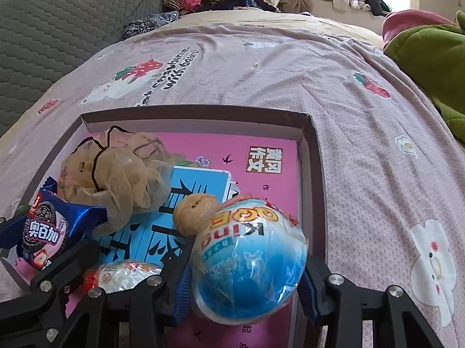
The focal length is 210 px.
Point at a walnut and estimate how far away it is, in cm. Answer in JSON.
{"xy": [193, 215], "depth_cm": 13.0}
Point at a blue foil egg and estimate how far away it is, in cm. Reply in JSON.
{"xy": [251, 258], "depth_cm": 6.8}
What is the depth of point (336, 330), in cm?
5.0
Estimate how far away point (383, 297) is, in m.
0.065
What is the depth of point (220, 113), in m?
0.202
